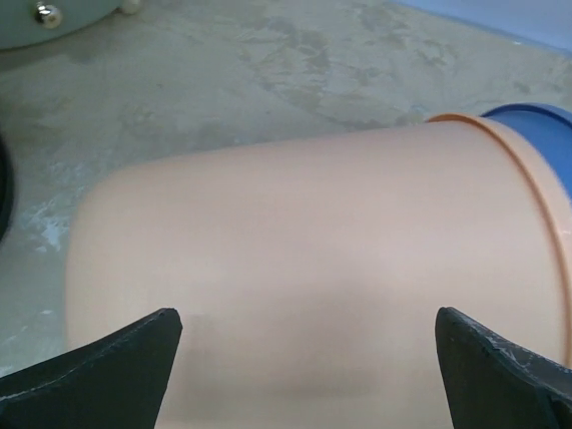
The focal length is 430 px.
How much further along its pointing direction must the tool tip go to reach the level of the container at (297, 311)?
0.5 inches
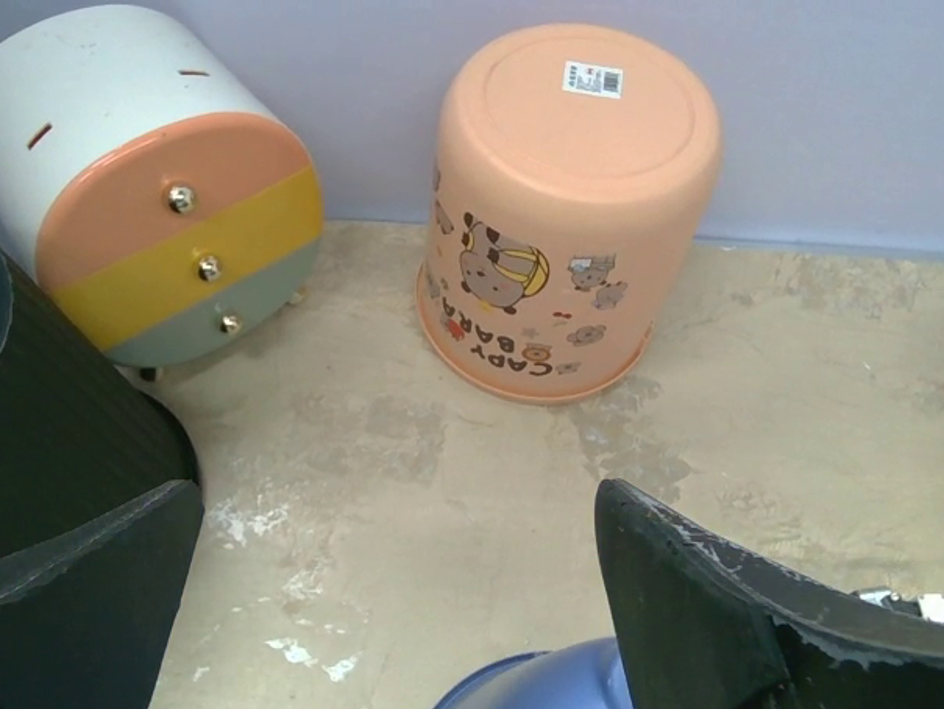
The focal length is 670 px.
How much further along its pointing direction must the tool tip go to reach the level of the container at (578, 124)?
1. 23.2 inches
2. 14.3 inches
2
